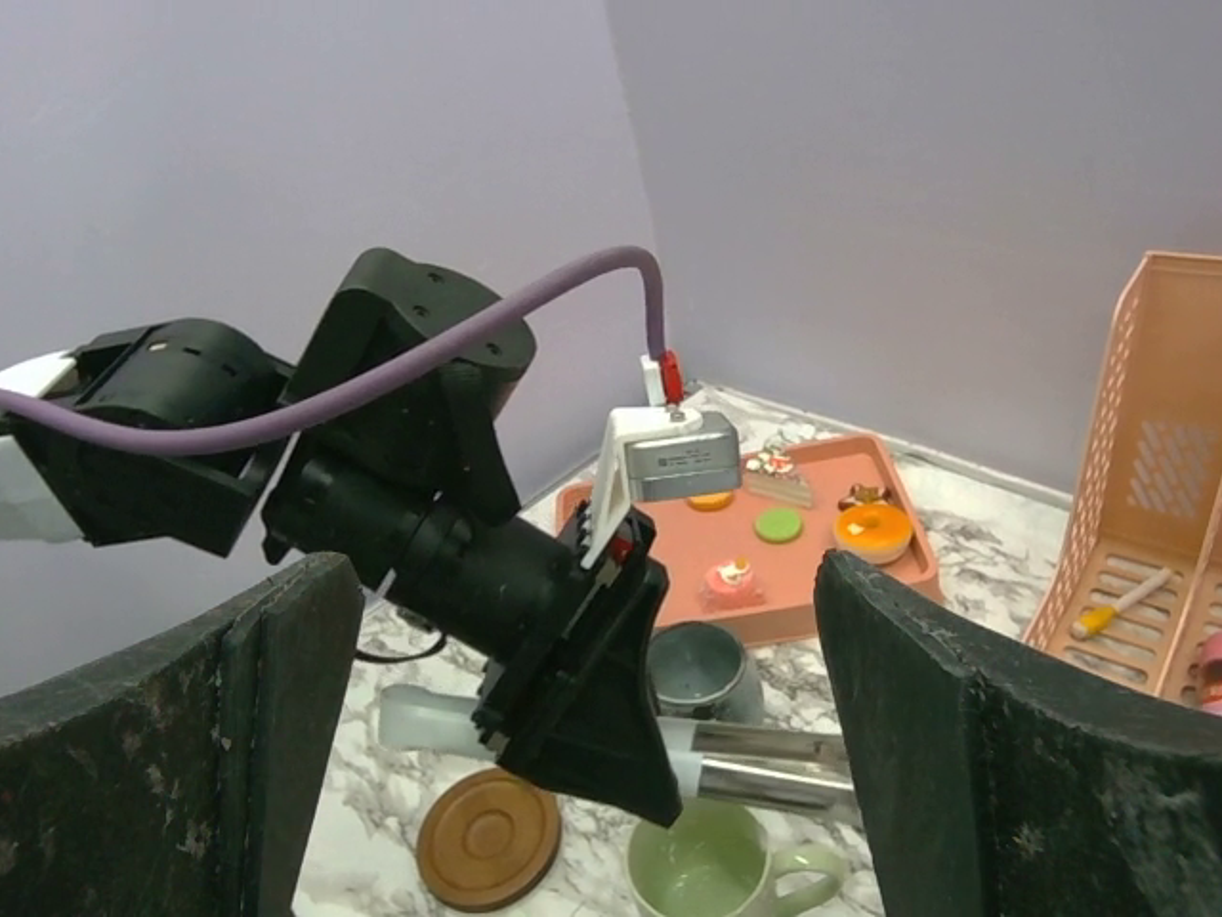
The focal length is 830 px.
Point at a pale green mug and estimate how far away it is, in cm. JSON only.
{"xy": [705, 868], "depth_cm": 53.7}
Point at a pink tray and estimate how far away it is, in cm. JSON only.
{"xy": [699, 535], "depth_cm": 82.0}
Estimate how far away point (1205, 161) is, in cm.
56.8
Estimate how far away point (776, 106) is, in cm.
79.7
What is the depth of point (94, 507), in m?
0.291
